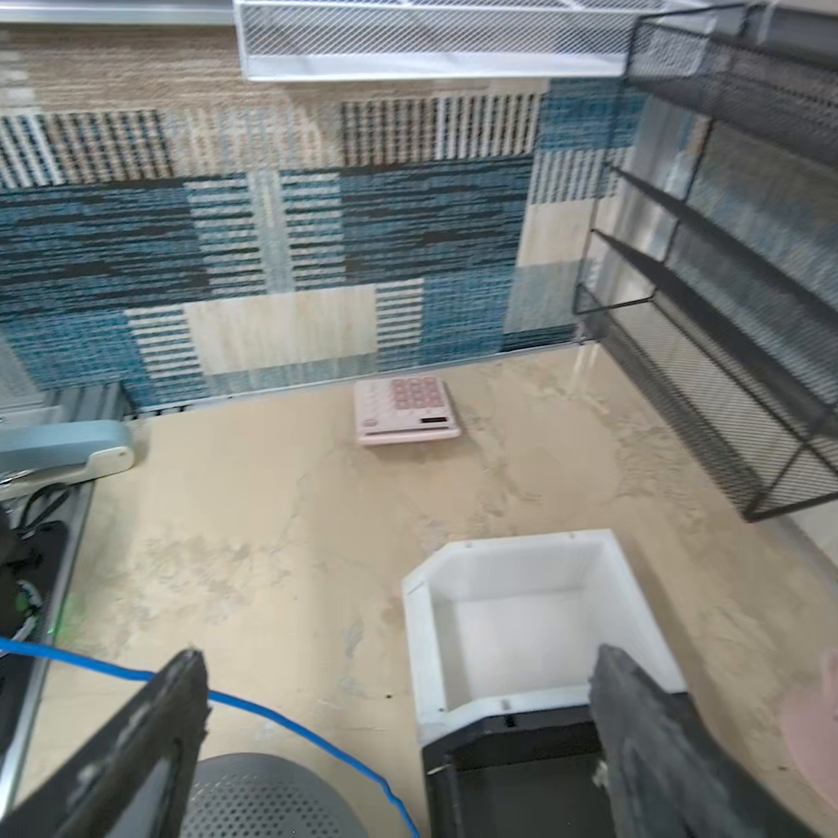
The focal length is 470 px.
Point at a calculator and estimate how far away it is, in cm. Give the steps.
Position in the image: (405, 411)
Endpoints: (355, 413), (450, 405)
Apparent size = sqrt((450 - 355)^2 + (413 - 405)^2) = 95 px
Real size: about 11.9 cm
Distance from the camera = focal length * real size / apparent size = 470 * 11.9 / 95 = 58.9 cm
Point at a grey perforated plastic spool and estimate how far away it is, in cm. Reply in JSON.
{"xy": [256, 795], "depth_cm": 28.8}
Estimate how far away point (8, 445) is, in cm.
48.5
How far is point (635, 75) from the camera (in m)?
0.447
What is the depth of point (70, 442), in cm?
50.4
